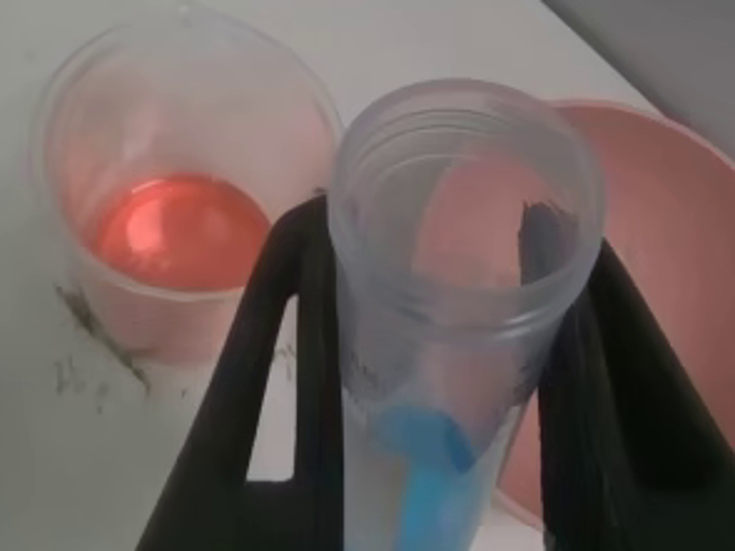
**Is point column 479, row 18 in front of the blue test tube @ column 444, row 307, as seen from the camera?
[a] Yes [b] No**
b

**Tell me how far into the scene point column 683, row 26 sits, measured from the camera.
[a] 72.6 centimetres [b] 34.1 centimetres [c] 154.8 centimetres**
b

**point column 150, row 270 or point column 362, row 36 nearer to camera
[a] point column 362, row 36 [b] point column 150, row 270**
b

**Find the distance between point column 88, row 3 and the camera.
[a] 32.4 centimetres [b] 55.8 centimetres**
a

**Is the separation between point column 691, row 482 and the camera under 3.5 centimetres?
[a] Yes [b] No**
b

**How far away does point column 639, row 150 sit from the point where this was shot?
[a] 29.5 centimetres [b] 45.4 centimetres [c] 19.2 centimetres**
a

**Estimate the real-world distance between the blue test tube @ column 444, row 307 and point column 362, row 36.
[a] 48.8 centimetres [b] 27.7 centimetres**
b

